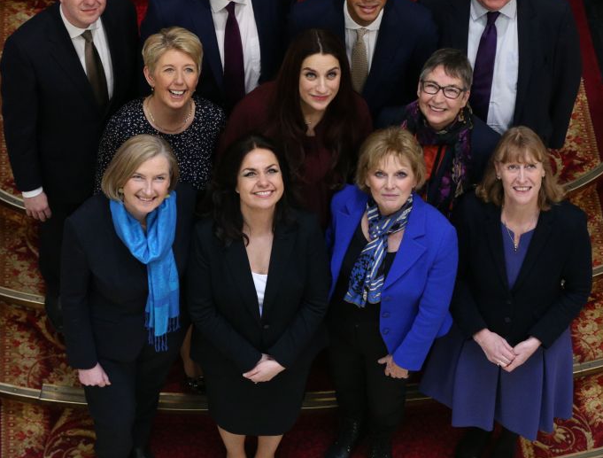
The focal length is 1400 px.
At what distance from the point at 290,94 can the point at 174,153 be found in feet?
1.45

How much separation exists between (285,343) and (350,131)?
0.75 m

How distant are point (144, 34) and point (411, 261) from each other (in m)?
1.27

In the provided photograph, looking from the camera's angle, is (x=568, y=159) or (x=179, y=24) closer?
(x=179, y=24)

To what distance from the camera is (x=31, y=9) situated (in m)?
6.20

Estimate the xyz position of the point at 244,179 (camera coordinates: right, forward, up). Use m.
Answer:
(-0.18, 4.50, 0.16)

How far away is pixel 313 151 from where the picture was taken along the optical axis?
4.76m

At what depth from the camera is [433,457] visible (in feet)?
18.0

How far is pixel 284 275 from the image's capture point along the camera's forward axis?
15.3 feet

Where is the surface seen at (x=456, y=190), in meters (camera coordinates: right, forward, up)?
(0.53, 4.80, 0.13)

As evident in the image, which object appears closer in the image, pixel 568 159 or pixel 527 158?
pixel 527 158

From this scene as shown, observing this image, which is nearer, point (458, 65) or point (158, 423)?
point (458, 65)

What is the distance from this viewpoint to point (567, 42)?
5.04m

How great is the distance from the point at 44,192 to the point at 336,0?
1.27 meters

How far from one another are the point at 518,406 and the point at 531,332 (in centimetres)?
33

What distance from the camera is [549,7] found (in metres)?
5.02

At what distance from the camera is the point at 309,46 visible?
4568 mm

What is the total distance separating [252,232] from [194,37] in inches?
26.4

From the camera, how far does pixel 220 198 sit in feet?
15.1

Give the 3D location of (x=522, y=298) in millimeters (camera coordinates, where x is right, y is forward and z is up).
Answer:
(755, 4780, -238)

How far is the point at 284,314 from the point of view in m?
4.75
